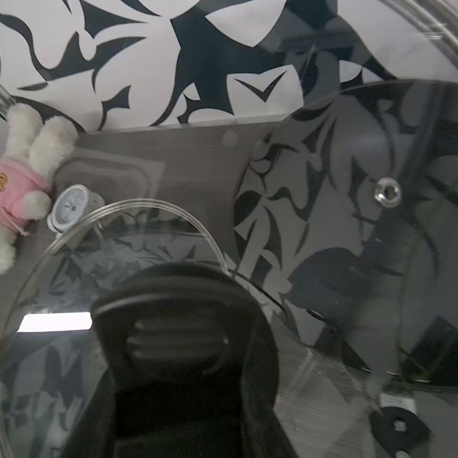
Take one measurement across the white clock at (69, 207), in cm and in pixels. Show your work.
Real span ≈ 9.8 cm
Edge pixels: (47, 223), (92, 192)
Apparent span = √((92 − 47)² + (223 − 192)²) = 55 px
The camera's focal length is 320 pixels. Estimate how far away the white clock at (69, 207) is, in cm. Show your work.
Distance from the camera = focal length × real span ÷ apparent span = 320 × 9.8 ÷ 55 = 57.0 cm
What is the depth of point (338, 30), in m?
0.426
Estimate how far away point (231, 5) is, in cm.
44.5
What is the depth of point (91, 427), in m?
0.074
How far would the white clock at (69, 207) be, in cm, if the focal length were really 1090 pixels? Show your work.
Distance from the camera = focal length × real span ÷ apparent span = 1090 × 9.8 ÷ 55 = 194.2 cm
